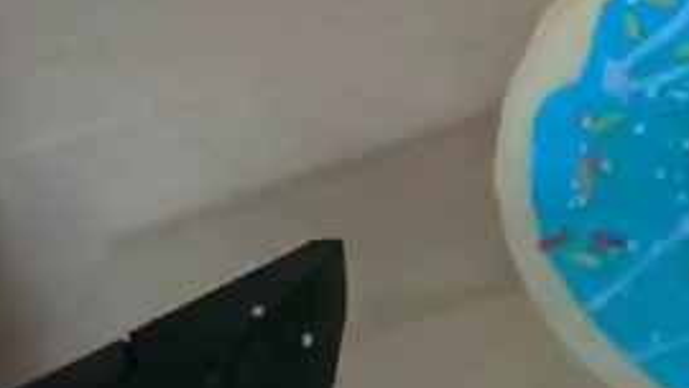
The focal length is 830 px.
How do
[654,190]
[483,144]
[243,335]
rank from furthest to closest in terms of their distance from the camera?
[483,144], [654,190], [243,335]

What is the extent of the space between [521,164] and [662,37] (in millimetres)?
25

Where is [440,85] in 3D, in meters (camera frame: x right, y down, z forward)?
(0.016, -0.018, 0.135)

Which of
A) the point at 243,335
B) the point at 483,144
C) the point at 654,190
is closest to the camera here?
the point at 243,335

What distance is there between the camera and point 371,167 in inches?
5.49

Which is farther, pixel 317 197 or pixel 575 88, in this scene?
pixel 317 197

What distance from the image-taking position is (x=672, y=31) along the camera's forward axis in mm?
100

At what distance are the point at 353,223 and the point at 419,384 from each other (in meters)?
0.03

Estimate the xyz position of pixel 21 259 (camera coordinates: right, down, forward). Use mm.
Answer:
(-52, 10, 153)

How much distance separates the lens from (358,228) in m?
0.14

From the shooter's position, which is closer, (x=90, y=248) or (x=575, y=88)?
(x=575, y=88)

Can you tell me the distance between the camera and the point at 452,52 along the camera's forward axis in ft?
0.44

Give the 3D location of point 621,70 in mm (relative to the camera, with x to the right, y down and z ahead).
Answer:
(36, -16, 102)

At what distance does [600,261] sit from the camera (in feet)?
0.35

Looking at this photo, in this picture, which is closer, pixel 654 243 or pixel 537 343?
pixel 654 243

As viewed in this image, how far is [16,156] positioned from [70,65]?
18mm

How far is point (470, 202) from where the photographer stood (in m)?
0.14

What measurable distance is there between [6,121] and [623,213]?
102 millimetres

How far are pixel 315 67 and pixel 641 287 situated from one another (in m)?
0.06

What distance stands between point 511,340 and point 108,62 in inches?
3.18

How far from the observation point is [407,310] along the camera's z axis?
0.14 m

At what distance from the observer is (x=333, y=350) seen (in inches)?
4.06

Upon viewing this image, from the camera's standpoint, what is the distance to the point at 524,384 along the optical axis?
140 millimetres
